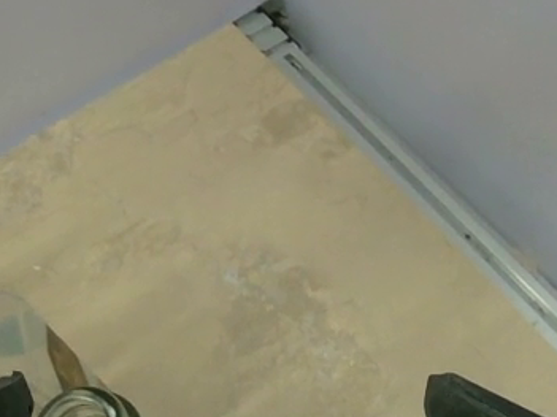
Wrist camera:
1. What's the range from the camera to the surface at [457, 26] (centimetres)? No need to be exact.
Close to 49 cm.
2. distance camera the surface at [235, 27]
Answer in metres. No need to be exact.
It's about 0.70 m away.
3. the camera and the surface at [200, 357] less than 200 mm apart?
No
